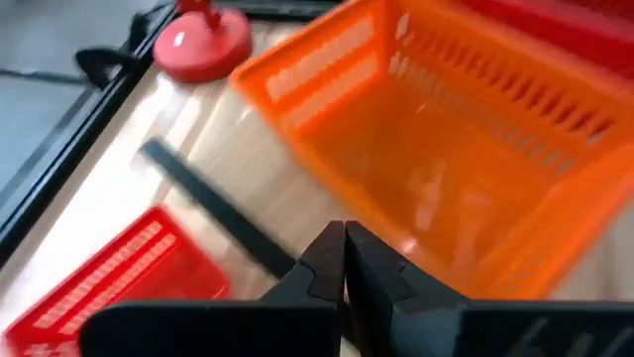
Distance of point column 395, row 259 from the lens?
75 mm.
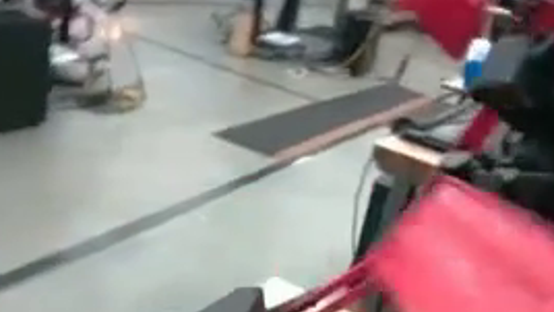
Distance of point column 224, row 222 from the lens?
3174 mm.
